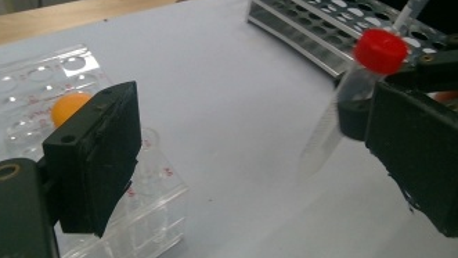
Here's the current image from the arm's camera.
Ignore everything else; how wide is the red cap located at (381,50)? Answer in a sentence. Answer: That'd be about 2.0 centimeters.
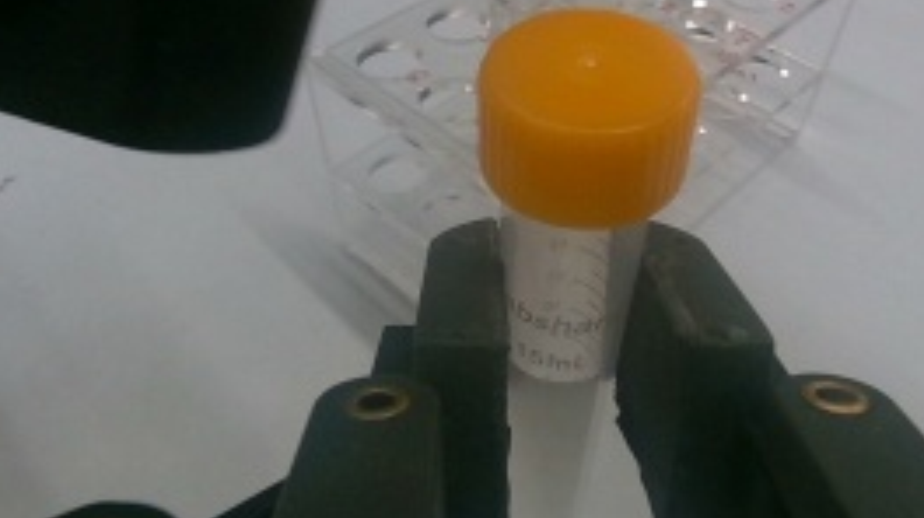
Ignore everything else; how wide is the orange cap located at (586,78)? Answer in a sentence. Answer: That'd be about 1.8 centimeters.
